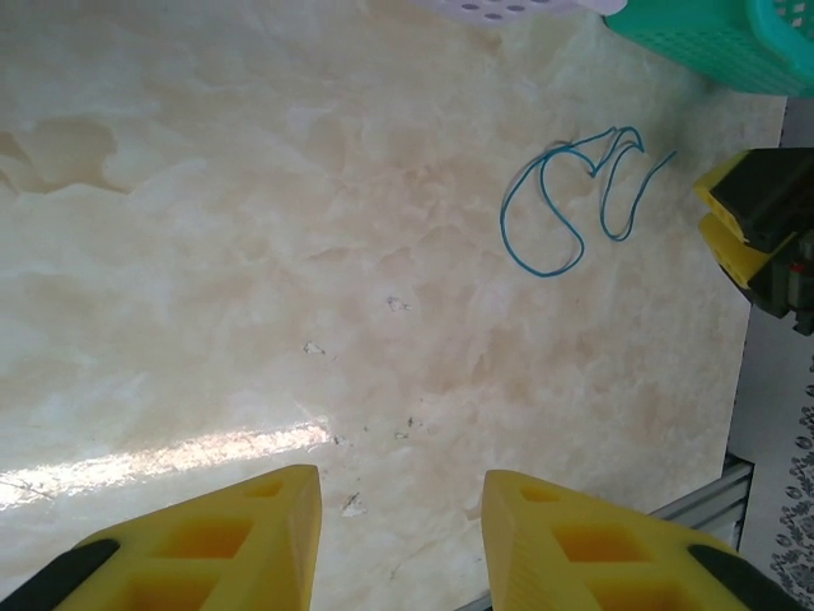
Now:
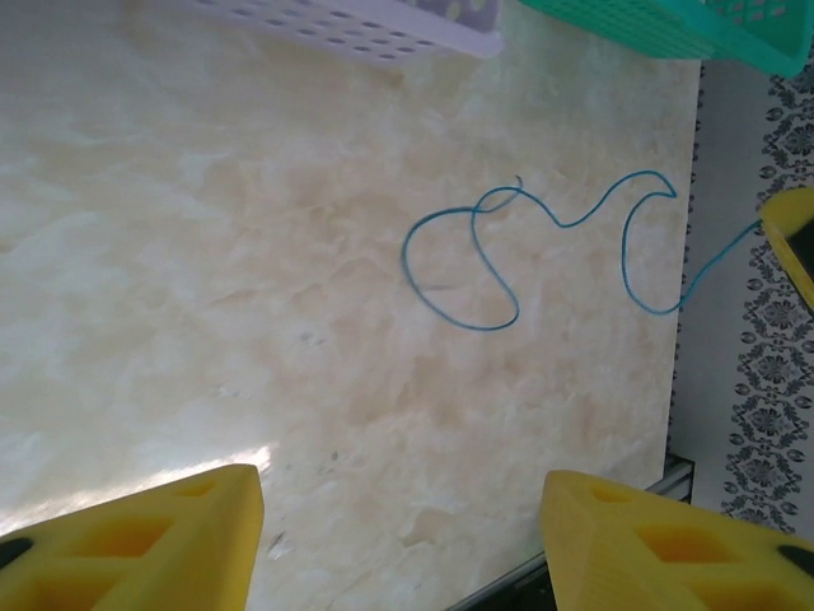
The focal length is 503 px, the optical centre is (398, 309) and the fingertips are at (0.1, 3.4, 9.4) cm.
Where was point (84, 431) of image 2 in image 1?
[185, 376]
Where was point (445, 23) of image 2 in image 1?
out of view
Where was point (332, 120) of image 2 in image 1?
[431, 81]
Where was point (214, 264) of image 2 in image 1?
[311, 219]
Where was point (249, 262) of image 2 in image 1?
[345, 220]
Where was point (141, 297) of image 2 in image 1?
[243, 246]
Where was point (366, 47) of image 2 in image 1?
[476, 5]
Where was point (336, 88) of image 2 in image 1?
[436, 49]
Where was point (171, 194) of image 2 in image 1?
[276, 146]
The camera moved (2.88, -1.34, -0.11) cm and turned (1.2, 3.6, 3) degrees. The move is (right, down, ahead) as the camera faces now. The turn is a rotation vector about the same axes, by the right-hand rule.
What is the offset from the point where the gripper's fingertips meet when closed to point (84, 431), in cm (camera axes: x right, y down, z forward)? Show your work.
In image 1: (185, 376)
Lens distortion: small
Corrected for the turn = (185, 376) rotated by (-1.2, -3.6, -3) degrees = (150, 401)
Parallax in x = 150 - 84 = 66 px
Pixels from centre = 150 - 398 = -248 px
Depth = (focal length · move right - pixels from centre · move ahead) / parallax = (503 · 2.88 - (-248) · (-0.11)) / 66 = (1448.64 - 27.28) / 66 = 1421.36 / 66 = 21.5 cm
Right of the camera ≈ -13.6 cm
Down from the camera ≈ 5.3 cm
Offset = (right, down, depth) - fingertips = (-13.6, 5.3, 21.5) - (0.1, 3.4, 9.4) = (-13.7, 1.9, 12.1) cm
Is that point where the fingertips would close? no
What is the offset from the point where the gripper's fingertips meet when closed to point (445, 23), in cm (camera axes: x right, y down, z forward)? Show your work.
In image 1: out of view, so can't triangulate
Depth by eye ≈ 19.3 cm
Right of the camera = (x - centre x) · depth / focal length = (445 - 398) · 19.3 / 503 = 1.8 cm
Down from the camera = (y - centre y) · depth / focal length = (23 - 309) · 19.3 / 503 = -11.0 cm
Offset = (right, down, depth) - fingertips = (1.8, -11.0, 19.3) - (0.1, 3.4, 9.4) = (1.7, -14.4, 9.9) cm
Is that point where the fingertips would close? no
